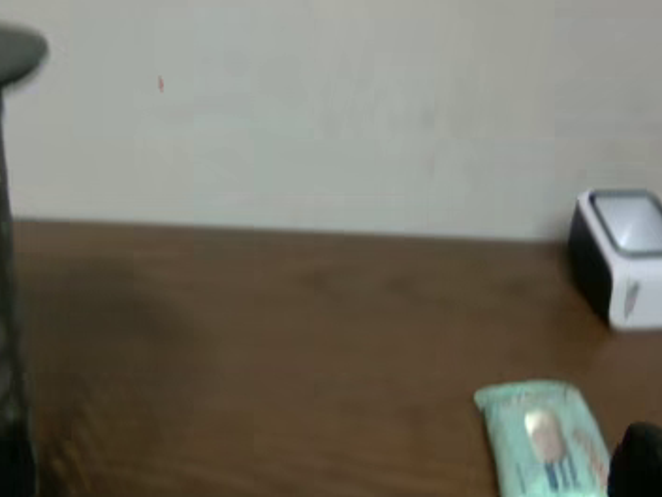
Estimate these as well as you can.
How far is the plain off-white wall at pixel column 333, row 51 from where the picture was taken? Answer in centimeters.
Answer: 58.8 centimeters.
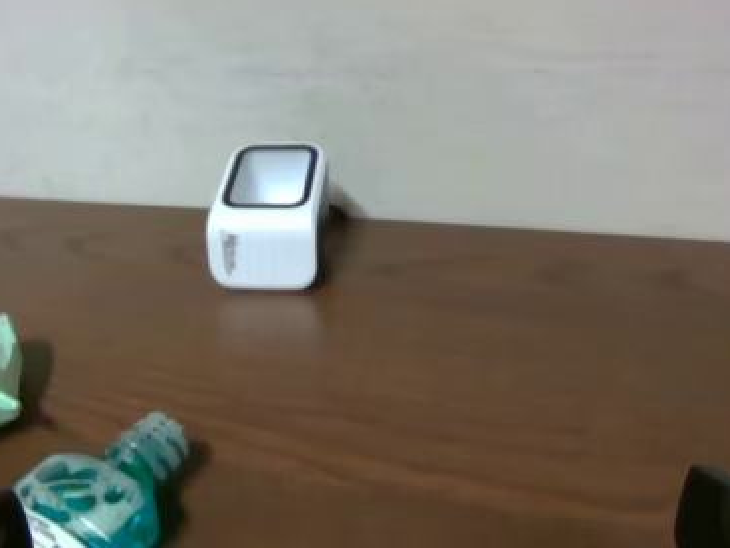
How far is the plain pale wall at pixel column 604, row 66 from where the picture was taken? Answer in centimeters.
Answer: 52.7 centimeters.
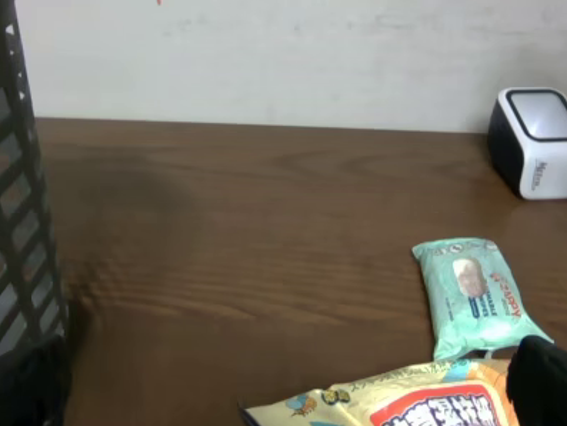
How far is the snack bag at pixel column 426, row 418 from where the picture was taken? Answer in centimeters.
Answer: 27.1 centimeters.
